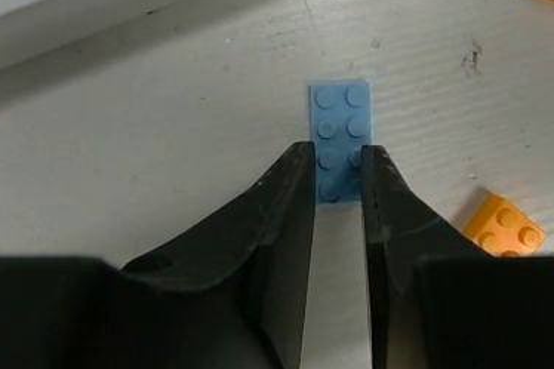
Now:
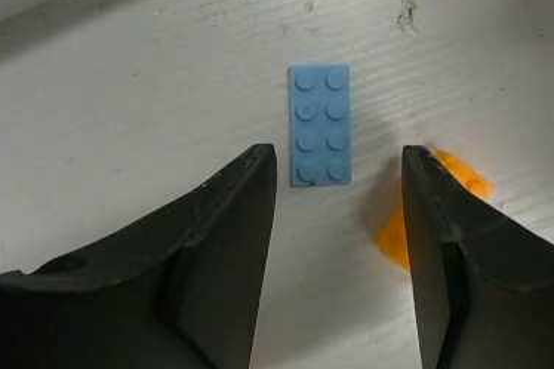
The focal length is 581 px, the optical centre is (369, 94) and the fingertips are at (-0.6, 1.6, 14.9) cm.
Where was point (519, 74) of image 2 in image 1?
out of view
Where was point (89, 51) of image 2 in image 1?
[161, 72]
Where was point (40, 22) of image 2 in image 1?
[116, 42]
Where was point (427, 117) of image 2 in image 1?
[483, 161]
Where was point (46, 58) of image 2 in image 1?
[119, 77]
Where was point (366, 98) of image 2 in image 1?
[425, 137]
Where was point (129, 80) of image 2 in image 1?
[197, 104]
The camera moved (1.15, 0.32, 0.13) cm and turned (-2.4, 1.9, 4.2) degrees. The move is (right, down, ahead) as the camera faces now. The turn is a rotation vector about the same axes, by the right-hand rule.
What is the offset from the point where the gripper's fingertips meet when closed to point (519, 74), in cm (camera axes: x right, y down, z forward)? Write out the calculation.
Match in image 1: out of view, so can't triangulate
Depth ≈ 16.7 cm
Right of the camera = (x - centre x) · depth / focal length = (519 - 369) · 16.7 / 581 = 4.3 cm
Down from the camera = (y - centre y) · depth / focal length = (74 - 94) · 16.7 / 581 = -0.6 cm
From the fingertips = (right, down, depth) - fingertips = (4.3, -0.6, 16.7) - (-0.6, 1.6, 14.9) = (4.9, -2.2, 1.8) cm
Between the fingers? no
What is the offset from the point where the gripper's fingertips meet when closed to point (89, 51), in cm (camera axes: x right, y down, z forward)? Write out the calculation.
Match in image 1: (161, 72)
Lens distortion: small
With the camera's turn undone = (161, 72) rotated by (2.4, -1.9, -4.2) degrees = (137, 63)
Parallax in x = 137 - 89 = 48 px
Pixels from centre = 137 - 369 = -232 px
Depth = (focal length · move right - pixels from centre · move ahead) / parallax = (581 · 1.15 - (-232) · 0.13) / 48 = (668.15 - (-30.16)) / 48 = 698.31 / 48 = 14.5 cm
Right of the camera = (x - centre x) · depth / focal length = (89 - 369) · 14.5 / 581 = -7.0 cm
Down from the camera = (y - centre y) · depth / focal length = (51 - 94) · 14.5 / 581 = -1.1 cm
From the fingertips = (right, down, depth) - fingertips = (-7.0, -1.1, 14.5) - (-0.6, 1.6, 14.9) = (-6.4, -2.7, -0.4) cm
Between the fingers? no
